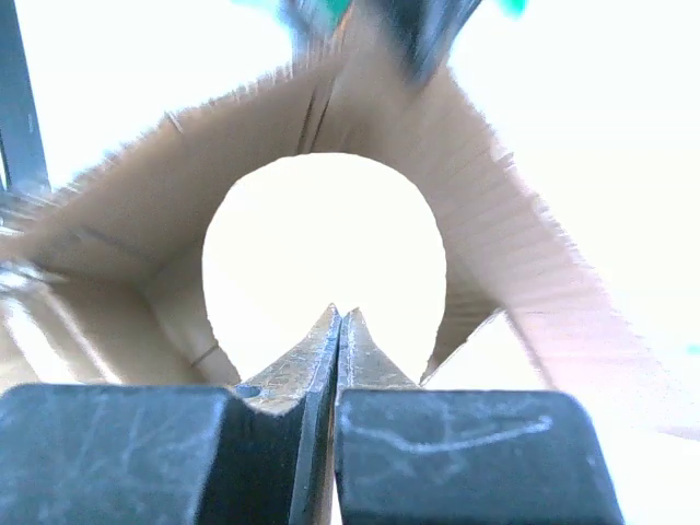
Give me the range from the camera to the spot at (200, 118). Roughly is fine. Spell it out. twenty-one centimetres
Camera distance of the spot at (289, 270)? Roughly is fine. Spell it out. thirteen centimetres
What distance separates the spot at (245, 359) from the camera? Roughly is fine. Spell it out. fourteen centimetres
Find the distance between the spot at (224, 220) and the spot at (245, 359). Roughly is fine. Spell it out. five centimetres
As seen in the photo, which lies farther from the camera: the spot at (651, 123) or the spot at (224, 220)? the spot at (651, 123)
Determine whether the spot at (423, 286) is positioned farther from the camera than the spot at (187, 264). Write 1 for yes and 0 for no. 0
How much is the distance from the spot at (289, 270) to the spot at (200, 118)? Roughly is fine. Spell it out. twelve centimetres
